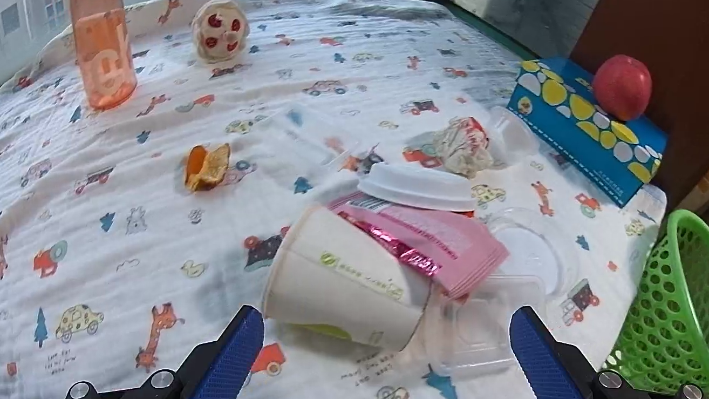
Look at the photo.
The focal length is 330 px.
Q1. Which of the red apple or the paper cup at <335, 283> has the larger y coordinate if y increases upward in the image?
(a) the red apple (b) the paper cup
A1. (a) the red apple

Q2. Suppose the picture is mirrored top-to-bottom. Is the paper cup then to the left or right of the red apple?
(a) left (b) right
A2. (a) left

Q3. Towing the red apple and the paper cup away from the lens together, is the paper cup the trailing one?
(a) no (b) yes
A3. (b) yes

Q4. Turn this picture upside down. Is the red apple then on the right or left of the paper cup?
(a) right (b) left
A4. (b) left

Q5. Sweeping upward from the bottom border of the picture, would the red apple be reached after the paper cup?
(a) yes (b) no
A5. (a) yes

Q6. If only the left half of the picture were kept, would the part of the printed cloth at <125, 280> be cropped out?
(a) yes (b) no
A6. (b) no

